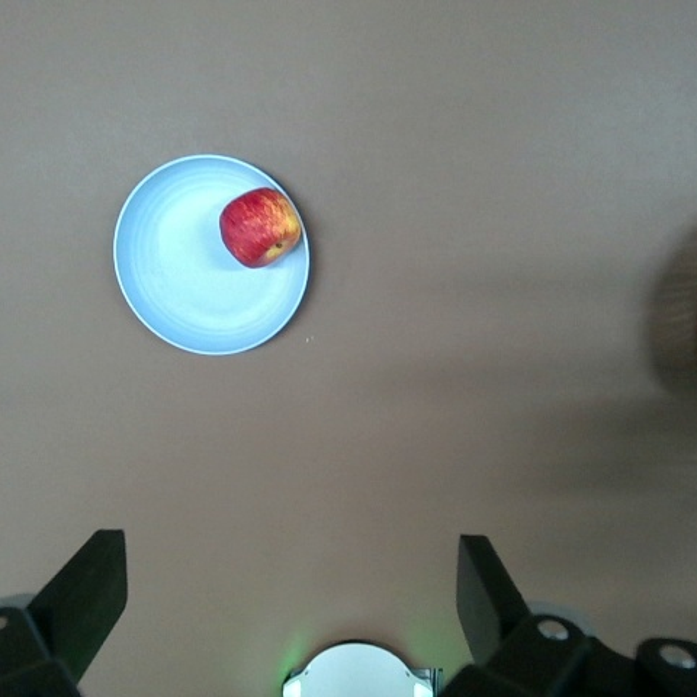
Input: how much to move the arm left or right and up or down so it lines up with the apple located at 260,225
(in m) Number only. Count right and up as positive.
Output: [-0.051, 0.147]
Input: Checking: how far is the apple located at 260,225 from my camera right now in m? Number only.
Output: 0.504
